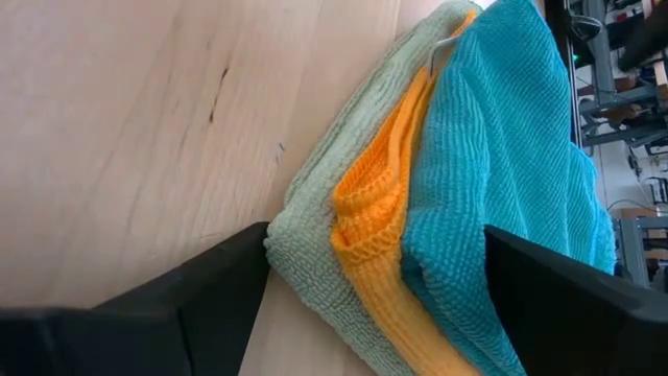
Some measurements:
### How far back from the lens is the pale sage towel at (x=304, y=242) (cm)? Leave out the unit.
9.7

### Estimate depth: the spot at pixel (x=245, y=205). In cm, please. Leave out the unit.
10.2

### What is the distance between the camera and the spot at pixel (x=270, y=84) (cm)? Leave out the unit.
11.3

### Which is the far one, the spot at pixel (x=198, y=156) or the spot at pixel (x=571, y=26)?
spot at pixel (x=571, y=26)

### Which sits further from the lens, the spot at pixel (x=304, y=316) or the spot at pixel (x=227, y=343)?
spot at pixel (x=304, y=316)

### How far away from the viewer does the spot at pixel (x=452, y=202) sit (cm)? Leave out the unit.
10.1

